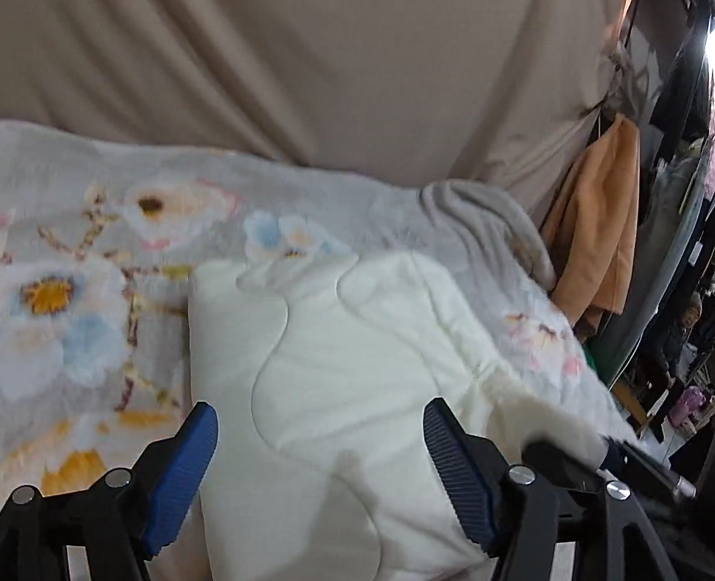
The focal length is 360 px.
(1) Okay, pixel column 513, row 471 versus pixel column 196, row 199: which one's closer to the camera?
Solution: Pixel column 513, row 471.
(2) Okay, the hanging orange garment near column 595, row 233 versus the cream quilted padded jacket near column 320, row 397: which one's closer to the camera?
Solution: The cream quilted padded jacket.
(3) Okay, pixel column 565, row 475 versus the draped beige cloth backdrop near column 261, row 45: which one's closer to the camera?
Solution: Pixel column 565, row 475.
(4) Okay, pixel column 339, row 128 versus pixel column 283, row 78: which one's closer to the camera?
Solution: Pixel column 283, row 78.
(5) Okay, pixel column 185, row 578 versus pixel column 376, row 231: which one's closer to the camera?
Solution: Pixel column 185, row 578.
